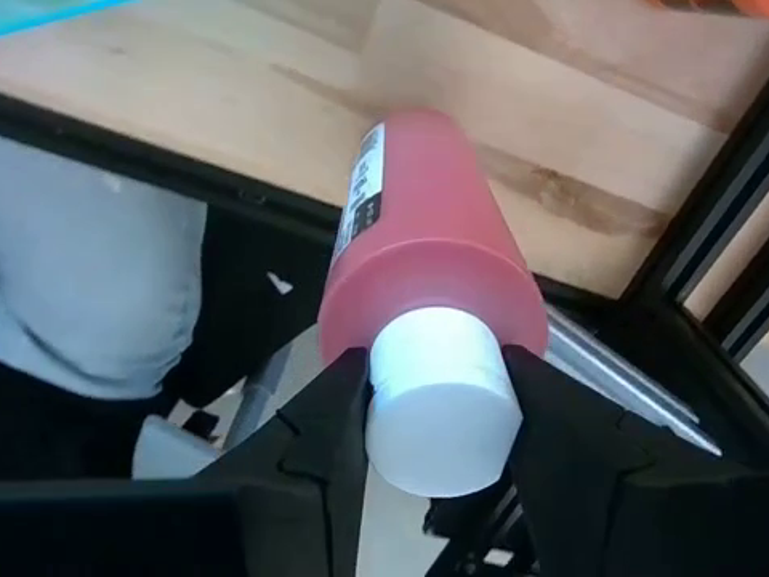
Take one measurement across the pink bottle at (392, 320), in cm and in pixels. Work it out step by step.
True size ≈ 4.6 cm
Edge pixels: (322, 353), (523, 262)
Apparent size = √((523 − 322)² + (353 − 262)²) = 221 px
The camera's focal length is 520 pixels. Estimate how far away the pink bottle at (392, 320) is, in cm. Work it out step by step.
Depth = focal length × true size ÷ apparent size = 520 × 4.6 ÷ 221 = 10.8 cm
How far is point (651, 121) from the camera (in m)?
0.237
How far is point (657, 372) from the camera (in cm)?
23.9
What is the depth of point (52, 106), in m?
0.228
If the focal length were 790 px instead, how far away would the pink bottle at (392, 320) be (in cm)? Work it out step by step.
Depth = focal length × true size ÷ apparent size = 790 × 4.6 ÷ 221 = 16.4 cm
